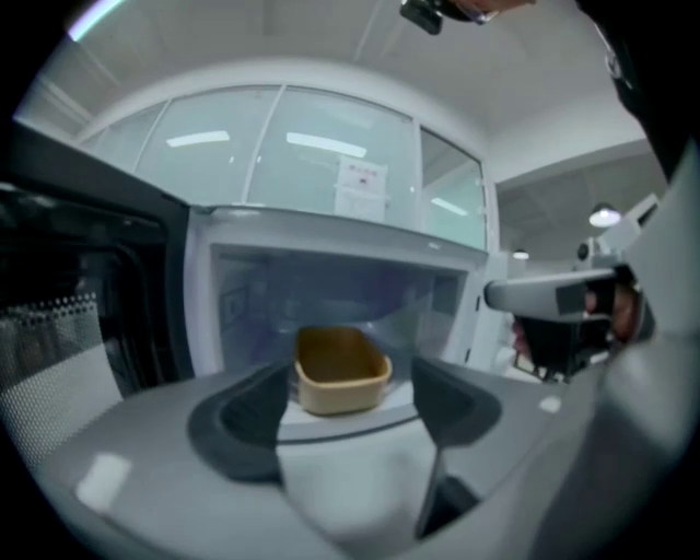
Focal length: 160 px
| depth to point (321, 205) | 0.879 metres. |
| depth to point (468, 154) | 1.233 metres. |
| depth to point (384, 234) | 0.144 metres. |
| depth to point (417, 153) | 1.010 metres. |
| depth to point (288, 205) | 0.832 metres. |
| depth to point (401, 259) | 0.152 metres. |
